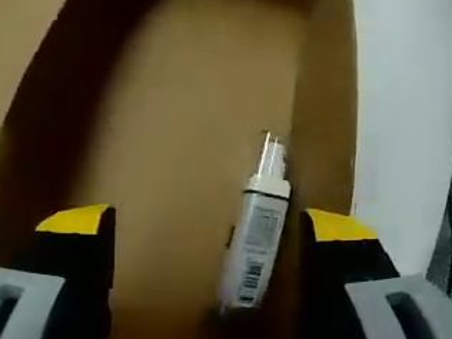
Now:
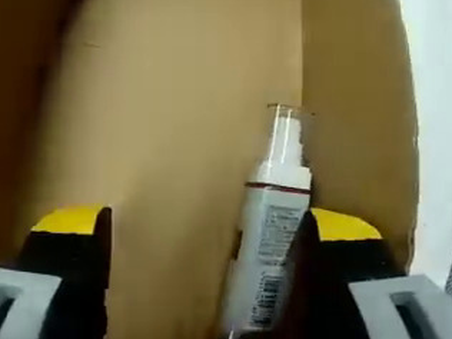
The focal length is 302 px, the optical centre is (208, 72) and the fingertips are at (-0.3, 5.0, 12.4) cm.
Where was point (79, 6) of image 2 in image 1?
[121, 49]
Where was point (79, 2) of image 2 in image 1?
[121, 45]
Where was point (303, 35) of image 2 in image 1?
[297, 79]
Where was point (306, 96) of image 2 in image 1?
[294, 127]
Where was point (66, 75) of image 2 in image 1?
[108, 104]
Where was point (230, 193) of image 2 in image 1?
[229, 197]
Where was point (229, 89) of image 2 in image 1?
[234, 119]
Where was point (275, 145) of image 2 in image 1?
[264, 162]
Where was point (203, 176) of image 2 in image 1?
[209, 184]
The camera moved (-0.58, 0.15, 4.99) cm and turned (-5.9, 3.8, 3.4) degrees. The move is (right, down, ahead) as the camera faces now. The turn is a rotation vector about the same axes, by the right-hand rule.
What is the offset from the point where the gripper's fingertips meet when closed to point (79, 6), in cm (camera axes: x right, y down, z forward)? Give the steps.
Same point in image 1: (121, 49)
Lens distortion: too large to triangulate
Depth ≈ 17.1 cm
Right of the camera ≈ -8.0 cm
Down from the camera ≈ -4.1 cm
Offset = (right, down, depth) - fingertips = (-8.0, -4.1, 17.1) - (-0.3, 5.0, 12.4) = (-7.7, -9.1, 4.7) cm
Between the fingers? no
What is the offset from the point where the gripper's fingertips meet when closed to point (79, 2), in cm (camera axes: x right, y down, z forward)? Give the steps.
Same point in image 1: (121, 45)
Lens distortion: too large to triangulate
Depth ≈ 17.2 cm
Right of the camera ≈ -8.1 cm
Down from the camera ≈ -4.4 cm
Offset = (right, down, depth) - fingertips = (-8.1, -4.4, 17.2) - (-0.3, 5.0, 12.4) = (-7.8, -9.4, 4.8) cm
Between the fingers? no
